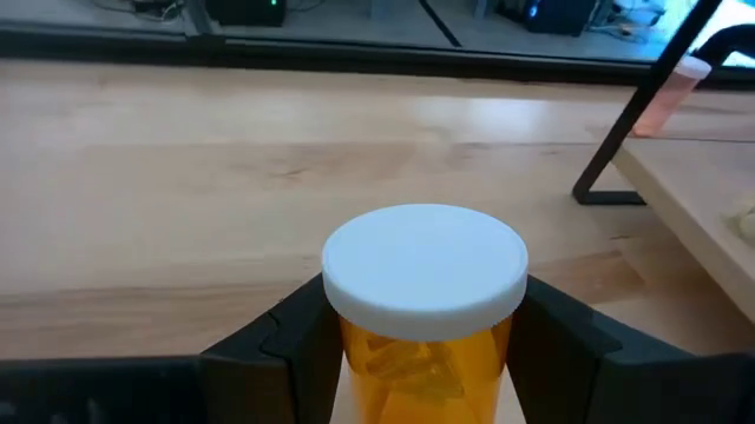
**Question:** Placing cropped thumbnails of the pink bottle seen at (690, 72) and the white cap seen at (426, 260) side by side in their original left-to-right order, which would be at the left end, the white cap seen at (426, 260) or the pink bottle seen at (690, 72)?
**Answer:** the white cap

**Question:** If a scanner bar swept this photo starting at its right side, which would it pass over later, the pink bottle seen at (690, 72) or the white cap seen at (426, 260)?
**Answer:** the white cap

